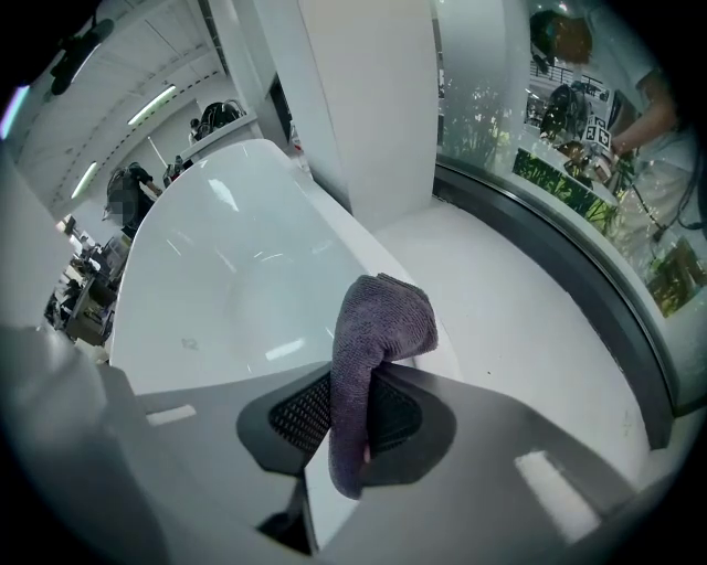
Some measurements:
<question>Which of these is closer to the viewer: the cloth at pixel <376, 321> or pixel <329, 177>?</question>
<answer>the cloth at pixel <376, 321></answer>
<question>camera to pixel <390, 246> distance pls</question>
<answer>30.1 centimetres</answer>
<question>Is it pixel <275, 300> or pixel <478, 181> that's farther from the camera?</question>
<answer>pixel <275, 300></answer>
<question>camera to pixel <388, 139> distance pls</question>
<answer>20.3 centimetres</answer>
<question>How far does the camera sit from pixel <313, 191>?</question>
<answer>25.8 centimetres</answer>
